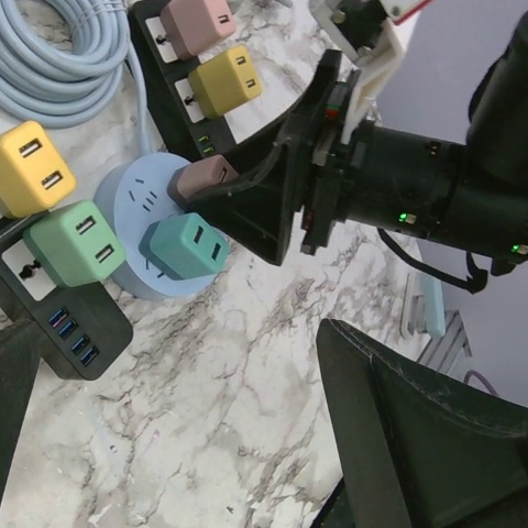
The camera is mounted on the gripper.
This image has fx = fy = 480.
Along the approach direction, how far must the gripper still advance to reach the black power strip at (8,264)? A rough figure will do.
Around 9 cm to go.
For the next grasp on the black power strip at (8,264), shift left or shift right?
Left, judging by the image.
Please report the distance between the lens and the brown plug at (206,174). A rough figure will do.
Its depth is about 32 cm.
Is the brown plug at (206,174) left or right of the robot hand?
For the brown plug at (206,174), it's right.
